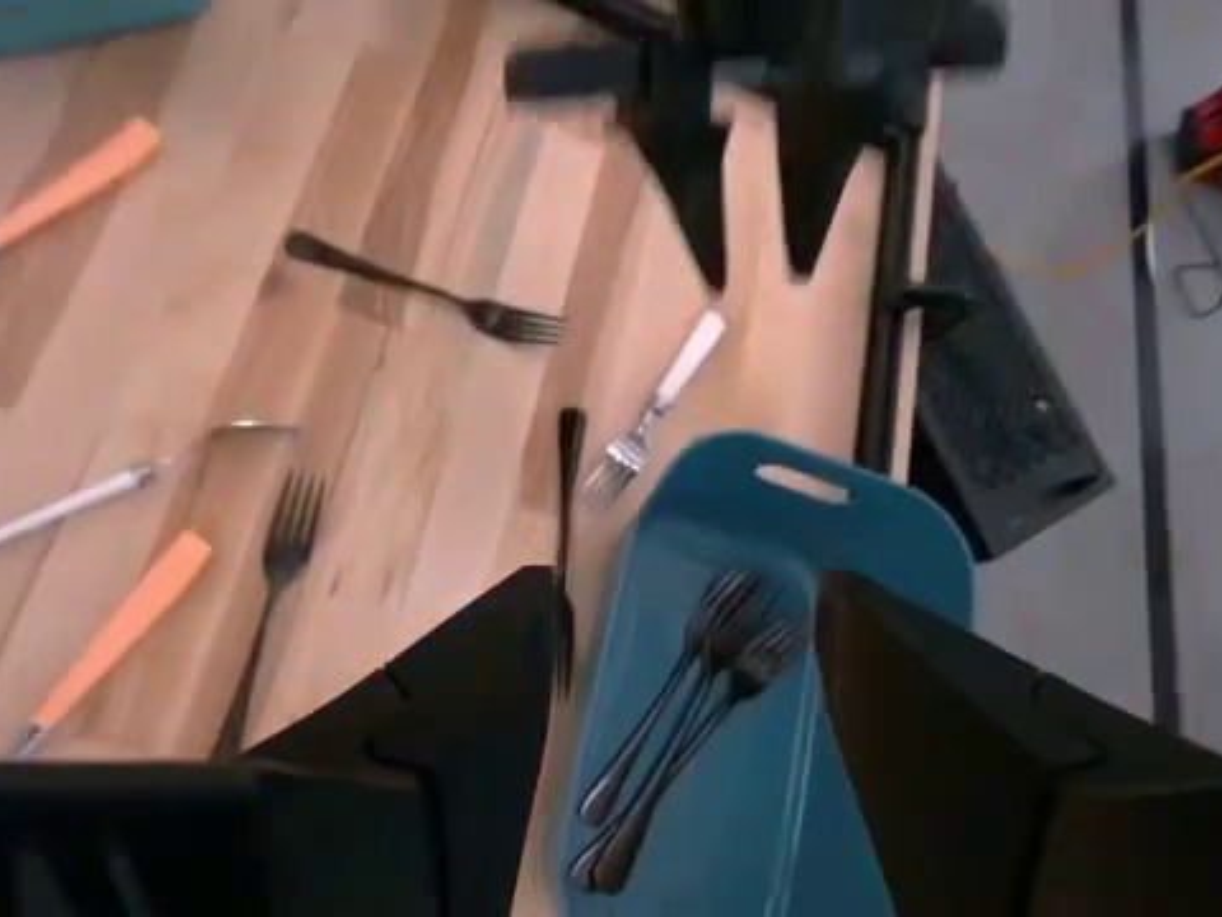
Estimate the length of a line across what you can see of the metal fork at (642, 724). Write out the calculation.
True size ≈ 17.3 cm
Endpoints: (583, 816), (743, 571)
Size in the image = sqrt((743 - 583)^2 + (816 - 571)^2) = 293 px
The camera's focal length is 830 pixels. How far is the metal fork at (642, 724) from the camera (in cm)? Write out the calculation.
Distance from the camera = focal length * true size / size in the image = 830 * 17.3 / 293 = 49.0 cm
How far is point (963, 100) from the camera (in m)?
2.01
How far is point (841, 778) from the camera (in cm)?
47.1
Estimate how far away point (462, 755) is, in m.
0.07
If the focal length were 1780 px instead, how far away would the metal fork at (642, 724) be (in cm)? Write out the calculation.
Distance from the camera = focal length * true size / size in the image = 1780 * 17.3 / 293 = 105.1 cm
